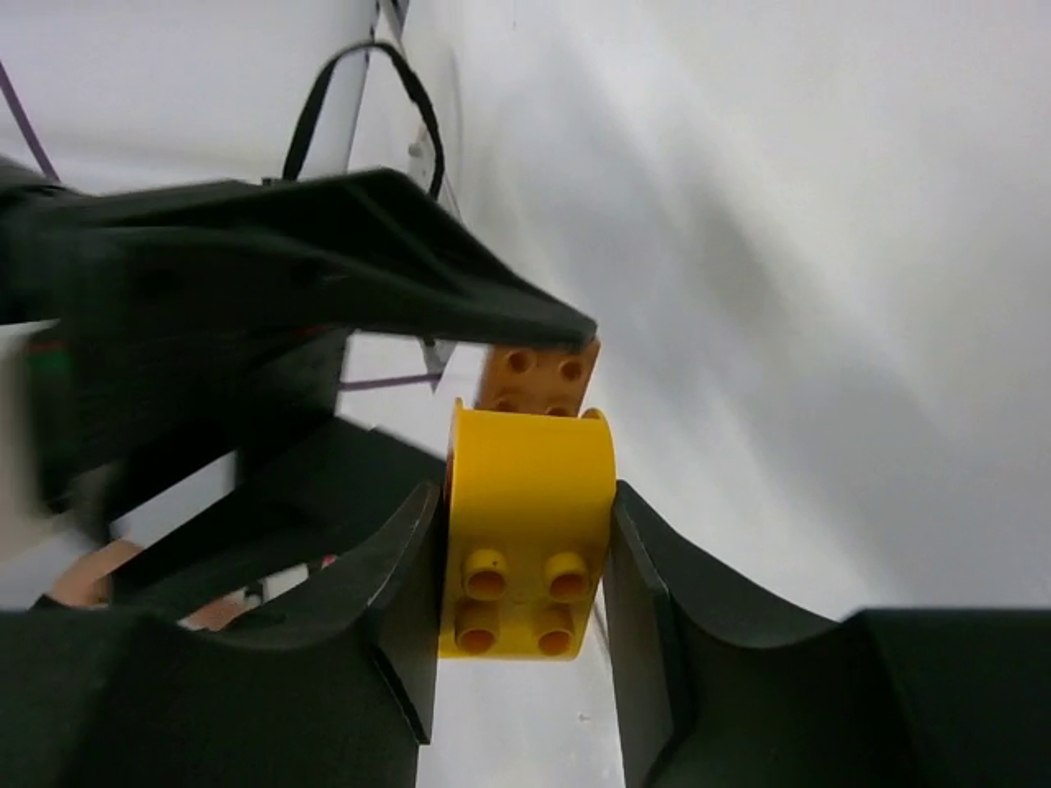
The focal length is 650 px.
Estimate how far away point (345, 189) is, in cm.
16.8
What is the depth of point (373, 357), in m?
0.763
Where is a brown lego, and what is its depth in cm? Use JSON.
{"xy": [539, 376], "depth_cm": 18.4}
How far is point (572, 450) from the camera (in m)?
0.129
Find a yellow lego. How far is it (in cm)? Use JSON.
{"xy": [526, 531], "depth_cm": 12.5}
